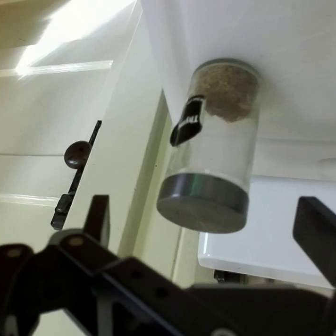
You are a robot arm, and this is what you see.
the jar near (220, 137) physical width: 4.6 centimeters
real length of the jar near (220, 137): 9.9 centimeters
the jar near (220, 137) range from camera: 17.6 centimeters
